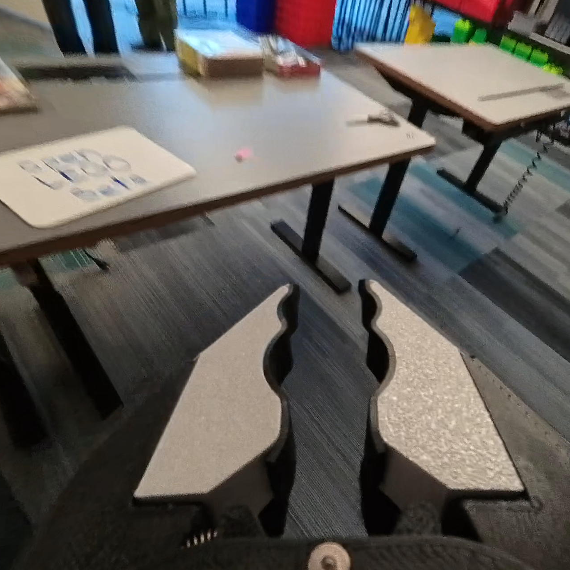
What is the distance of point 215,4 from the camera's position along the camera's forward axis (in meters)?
4.739

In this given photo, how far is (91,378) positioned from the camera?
1247 millimetres

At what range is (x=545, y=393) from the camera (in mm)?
1364

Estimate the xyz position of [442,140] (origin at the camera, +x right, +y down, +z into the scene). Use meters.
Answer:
(1.420, -1.247, 3.105)

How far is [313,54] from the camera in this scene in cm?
427.9

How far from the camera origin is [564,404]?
1.337 meters

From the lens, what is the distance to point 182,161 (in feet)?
2.790

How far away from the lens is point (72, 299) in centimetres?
150.2

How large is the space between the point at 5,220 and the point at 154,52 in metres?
3.509

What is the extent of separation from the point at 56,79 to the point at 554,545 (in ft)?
4.213

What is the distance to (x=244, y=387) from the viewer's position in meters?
0.086

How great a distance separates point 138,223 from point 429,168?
2.556 metres

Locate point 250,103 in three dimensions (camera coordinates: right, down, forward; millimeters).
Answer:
(-84, -524, 1135)

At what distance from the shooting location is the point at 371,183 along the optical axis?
243.1cm

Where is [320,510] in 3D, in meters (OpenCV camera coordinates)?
(0.114, 0.691, 1.020)

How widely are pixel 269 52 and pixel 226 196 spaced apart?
0.851 m
